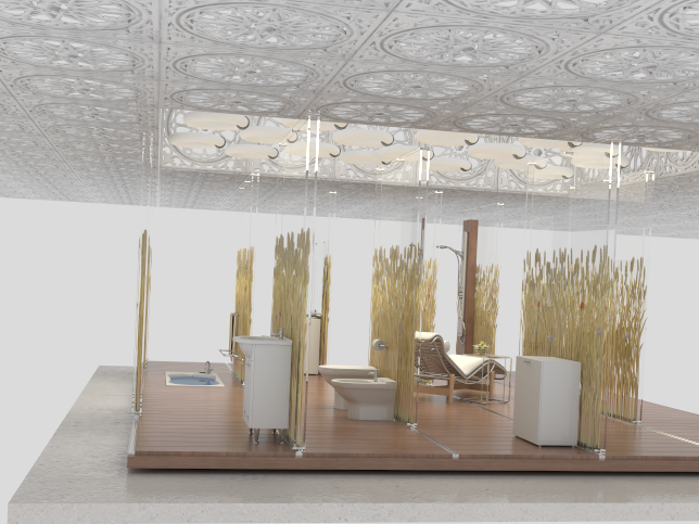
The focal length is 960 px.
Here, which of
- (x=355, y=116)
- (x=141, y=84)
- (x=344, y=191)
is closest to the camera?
(x=141, y=84)

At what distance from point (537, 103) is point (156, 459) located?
4.01 m

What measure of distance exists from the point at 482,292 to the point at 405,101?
713 cm

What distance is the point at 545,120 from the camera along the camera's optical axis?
27.5 ft

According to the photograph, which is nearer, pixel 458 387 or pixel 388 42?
pixel 388 42

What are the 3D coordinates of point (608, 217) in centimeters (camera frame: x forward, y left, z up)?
(786, -211, 36)

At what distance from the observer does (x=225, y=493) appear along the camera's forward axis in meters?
6.52

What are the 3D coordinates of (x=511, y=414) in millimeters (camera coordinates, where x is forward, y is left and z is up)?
(10157, -1724, -1627)

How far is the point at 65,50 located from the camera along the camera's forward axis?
6.60 m

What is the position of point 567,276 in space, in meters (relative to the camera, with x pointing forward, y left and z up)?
(8.56, -1.94, -0.13)

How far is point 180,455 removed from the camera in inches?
281

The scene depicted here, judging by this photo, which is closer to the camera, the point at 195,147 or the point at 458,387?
the point at 458,387

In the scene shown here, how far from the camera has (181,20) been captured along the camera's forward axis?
224 inches

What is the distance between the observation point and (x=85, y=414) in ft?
32.5

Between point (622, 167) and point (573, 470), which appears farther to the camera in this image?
point (622, 167)

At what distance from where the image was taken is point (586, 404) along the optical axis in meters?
8.02

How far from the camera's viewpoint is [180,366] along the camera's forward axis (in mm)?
14154

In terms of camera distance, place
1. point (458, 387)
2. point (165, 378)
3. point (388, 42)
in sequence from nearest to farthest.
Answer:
point (388, 42)
point (458, 387)
point (165, 378)

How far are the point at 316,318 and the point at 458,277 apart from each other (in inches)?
97.8

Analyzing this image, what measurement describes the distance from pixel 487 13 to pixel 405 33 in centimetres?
63

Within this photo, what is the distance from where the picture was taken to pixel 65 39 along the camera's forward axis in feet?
20.6

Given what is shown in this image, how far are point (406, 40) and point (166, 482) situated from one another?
346 cm

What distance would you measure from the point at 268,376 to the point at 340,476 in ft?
3.24
